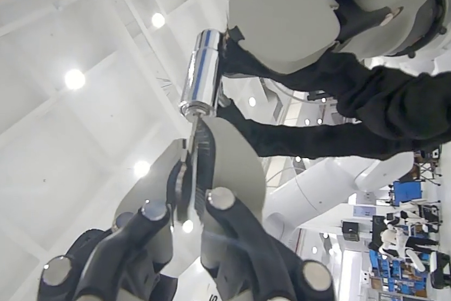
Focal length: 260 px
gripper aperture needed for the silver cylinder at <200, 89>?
1.6 centimeters.
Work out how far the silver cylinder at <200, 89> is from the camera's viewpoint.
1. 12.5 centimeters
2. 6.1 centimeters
1. 12.5 centimeters
